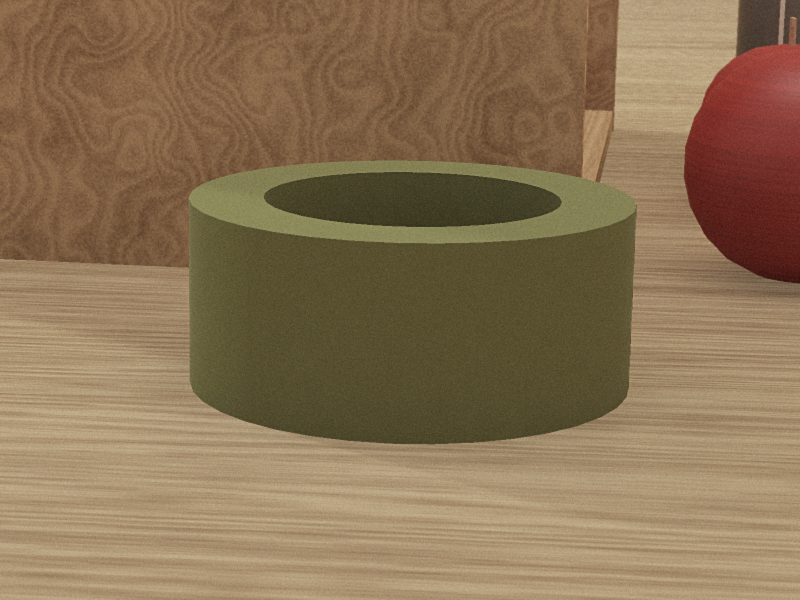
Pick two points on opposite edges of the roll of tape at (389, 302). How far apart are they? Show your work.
True span ~ 11.1 cm
Opposite edges: (189, 302), (632, 302)
Span in the image = 632 - 189 = 443 px
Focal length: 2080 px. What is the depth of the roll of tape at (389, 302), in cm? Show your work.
Distance = focal length * true span / span in the image = 2080 * 11.1 / 443 = 52.1 cm
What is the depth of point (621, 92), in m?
1.099
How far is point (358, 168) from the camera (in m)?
0.573
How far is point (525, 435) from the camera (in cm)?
49.4
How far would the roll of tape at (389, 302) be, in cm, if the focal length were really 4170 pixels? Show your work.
Distance = focal length * true span / span in the image = 4170 * 11.1 / 443 = 104.5 cm
